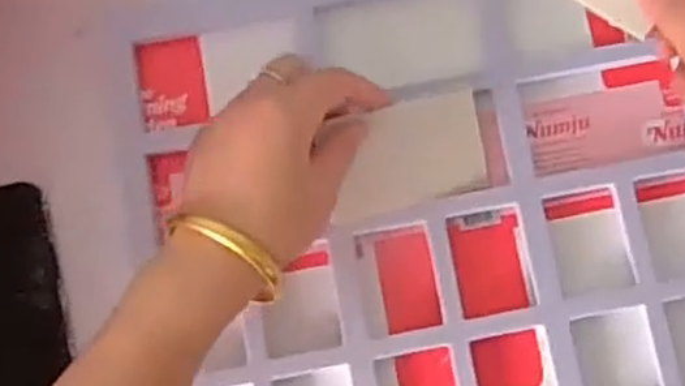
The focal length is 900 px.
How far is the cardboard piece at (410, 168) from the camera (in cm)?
48.3
